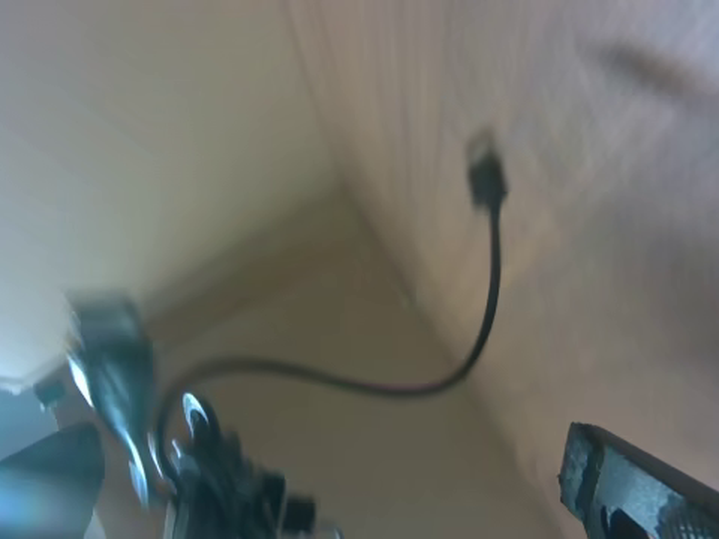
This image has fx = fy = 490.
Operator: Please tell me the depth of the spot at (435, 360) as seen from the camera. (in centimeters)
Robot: Approx. 86.7 centimeters
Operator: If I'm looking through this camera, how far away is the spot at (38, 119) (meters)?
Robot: Approx. 0.479 meters
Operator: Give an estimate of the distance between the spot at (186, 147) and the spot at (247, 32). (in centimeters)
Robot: Approx. 18.0 centimeters
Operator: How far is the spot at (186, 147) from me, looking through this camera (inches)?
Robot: Approx. 24.8 inches
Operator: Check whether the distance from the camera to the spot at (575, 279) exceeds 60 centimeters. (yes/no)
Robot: No
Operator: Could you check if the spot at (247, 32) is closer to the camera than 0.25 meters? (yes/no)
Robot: No
